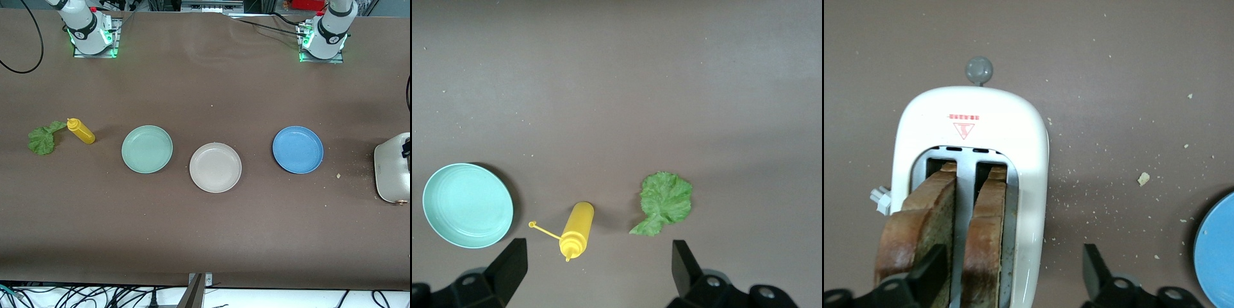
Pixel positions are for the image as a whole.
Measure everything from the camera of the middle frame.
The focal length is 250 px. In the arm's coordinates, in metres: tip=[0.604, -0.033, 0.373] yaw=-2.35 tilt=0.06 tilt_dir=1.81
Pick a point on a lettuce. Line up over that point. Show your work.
Lettuce: pixel (668, 200)
Going straight down, the gripper lands at: (617, 153)
Offset right in the picture ≈ 0.109 m
Offset up in the picture ≈ -0.105 m
Picture right, in the arm's axes = (cos(yaw), sin(yaw)) = (cos(-2.35), sin(-2.35)) = (-0.703, -0.711)
Picture up, in the arm's axes = (-sin(yaw), cos(yaw)) = (0.711, -0.703)
Move = offset right × picture right + offset up × picture up = 0.109 × (-0.703, -0.711) + (-0.105) × (0.711, -0.703) = (-0.151, -0.004) m
New position = tip + move = (0.604, -0.033) + (-0.151, -0.004) = (0.453, -0.037) m
Length of the move = √((-0.151)² + (-0.004)²) = 0.151 m
Lined up to begin with (within 0.02 m)? 0.151 ≥ 0.02, so no
